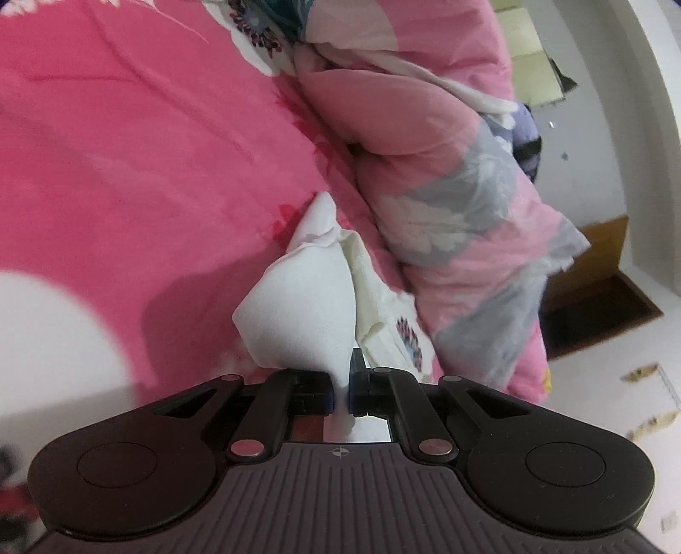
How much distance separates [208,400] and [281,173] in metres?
0.259

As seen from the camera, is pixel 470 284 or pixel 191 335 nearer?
pixel 191 335

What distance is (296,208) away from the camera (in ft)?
0.992

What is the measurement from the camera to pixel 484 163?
1.174ft

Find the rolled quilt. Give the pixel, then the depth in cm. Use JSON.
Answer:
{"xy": [447, 191], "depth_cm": 38.6}

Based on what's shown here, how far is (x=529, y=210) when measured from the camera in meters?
0.461

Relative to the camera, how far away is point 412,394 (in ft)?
0.279

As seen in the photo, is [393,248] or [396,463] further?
[393,248]

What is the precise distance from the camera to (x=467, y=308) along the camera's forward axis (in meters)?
0.561

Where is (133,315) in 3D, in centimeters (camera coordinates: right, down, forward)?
(-9.1, 1.6, 11.6)

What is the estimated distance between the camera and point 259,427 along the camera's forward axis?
0.067 metres

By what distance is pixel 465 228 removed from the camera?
0.426 metres

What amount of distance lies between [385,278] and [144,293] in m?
0.397

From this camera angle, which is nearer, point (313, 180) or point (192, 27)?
point (192, 27)

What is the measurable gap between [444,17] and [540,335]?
0.774 meters

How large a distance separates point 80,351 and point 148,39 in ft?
0.708

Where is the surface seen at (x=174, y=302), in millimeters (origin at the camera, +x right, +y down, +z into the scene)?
(-82, 11, 141)

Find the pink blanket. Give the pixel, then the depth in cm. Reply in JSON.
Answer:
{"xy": [127, 170], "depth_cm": 12.7}

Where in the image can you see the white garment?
[307, 315]

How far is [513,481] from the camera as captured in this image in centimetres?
4.6
